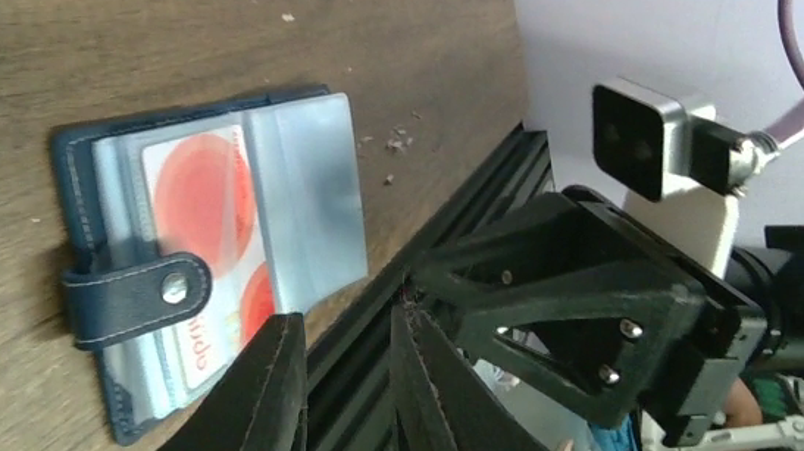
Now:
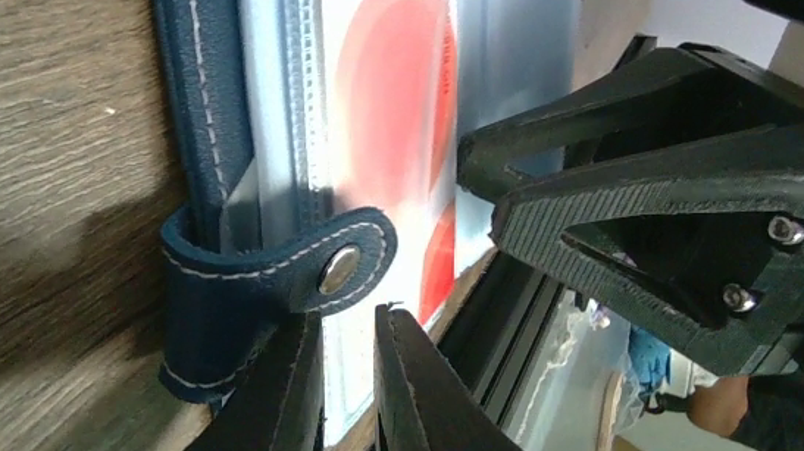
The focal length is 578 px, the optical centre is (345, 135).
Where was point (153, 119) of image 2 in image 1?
[58, 223]
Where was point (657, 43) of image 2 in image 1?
[546, 135]
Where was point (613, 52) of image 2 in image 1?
[476, 150]
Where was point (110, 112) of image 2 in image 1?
[36, 220]
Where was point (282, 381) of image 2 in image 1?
on the gripper
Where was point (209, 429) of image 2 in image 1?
on the gripper
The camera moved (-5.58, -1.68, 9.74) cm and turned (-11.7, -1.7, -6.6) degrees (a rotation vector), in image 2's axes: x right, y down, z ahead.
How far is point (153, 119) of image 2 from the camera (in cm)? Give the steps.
In image 1: (58, 223)
Lens distortion: small
With the camera's turn undone = (58, 223) rotated by (11.7, 1.7, 6.6) degrees = (79, 72)
Parallax in x = 79 − 153 = -74 px
Pixels from centre = 79 − 345 = -266 px
Depth = (focal length × move right − pixels from centre × move ahead) ÷ parallax = (578 × (-5.58) − (-266) × 9.74) ÷ (-74) = (-3225.24 − (-2590.84)) ÷ (-74) = -634.4 ÷ (-74) = 8.6 cm
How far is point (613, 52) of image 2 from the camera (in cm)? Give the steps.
In image 1: (476, 150)
Lens distortion: small
With the camera's turn undone = (476, 150) rotated by (11.7, 1.7, 6.6) degrees = (500, 47)
Parallax in x = 500 − 613 = -113 px
Pixels from centre = 500 − 345 = 155 px
Depth = (focal length × move right − pixels from centre × move ahead) ÷ parallax = (578 × (-5.58) − 155 × 9.74) ÷ (-113) = (-3225.24 − 1509.7) ÷ (-113) = -4734.94 ÷ (-113) = 41.9 cm
